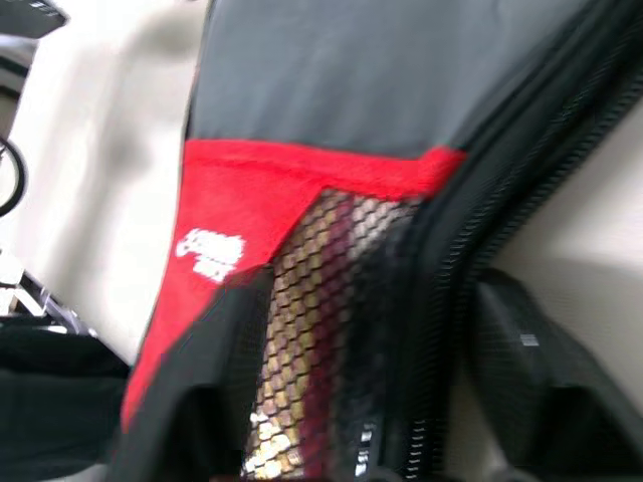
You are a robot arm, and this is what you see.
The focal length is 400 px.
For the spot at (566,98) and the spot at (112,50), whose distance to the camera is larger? The spot at (112,50).
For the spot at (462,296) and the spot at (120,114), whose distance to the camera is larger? The spot at (120,114).
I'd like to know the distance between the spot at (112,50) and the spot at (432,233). 343 mm.
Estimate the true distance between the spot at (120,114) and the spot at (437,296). 284 mm.
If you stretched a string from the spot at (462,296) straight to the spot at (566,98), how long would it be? 49 mm.
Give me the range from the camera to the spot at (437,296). 80 mm.
